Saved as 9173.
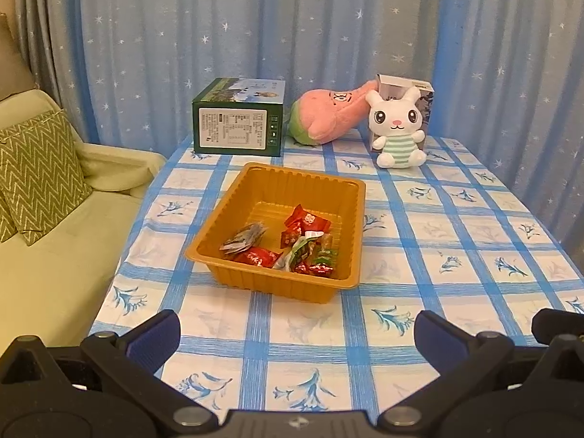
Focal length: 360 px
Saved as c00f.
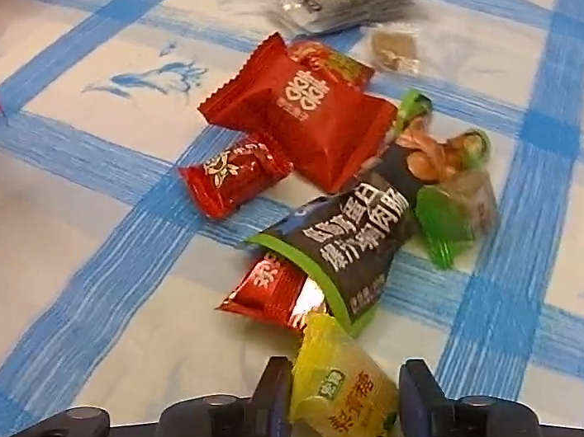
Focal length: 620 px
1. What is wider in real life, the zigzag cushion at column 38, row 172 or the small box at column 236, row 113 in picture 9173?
zigzag cushion
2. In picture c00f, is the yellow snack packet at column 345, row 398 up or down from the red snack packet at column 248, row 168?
down
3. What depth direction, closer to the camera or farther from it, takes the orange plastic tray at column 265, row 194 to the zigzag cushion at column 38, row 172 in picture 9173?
farther
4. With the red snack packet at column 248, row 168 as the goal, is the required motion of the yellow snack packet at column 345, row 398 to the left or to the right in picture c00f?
left
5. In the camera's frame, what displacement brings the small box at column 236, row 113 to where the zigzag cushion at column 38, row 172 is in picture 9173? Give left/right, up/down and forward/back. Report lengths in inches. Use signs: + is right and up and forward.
[-29.7, -2.5, 9.2]
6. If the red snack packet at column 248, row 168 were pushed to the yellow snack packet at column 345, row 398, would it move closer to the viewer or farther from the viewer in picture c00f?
closer
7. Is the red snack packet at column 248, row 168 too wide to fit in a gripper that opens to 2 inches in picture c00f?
No.
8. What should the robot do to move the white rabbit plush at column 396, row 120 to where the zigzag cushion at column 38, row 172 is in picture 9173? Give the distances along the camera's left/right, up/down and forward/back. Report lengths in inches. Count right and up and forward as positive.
[-43.8, -2.0, 9.2]
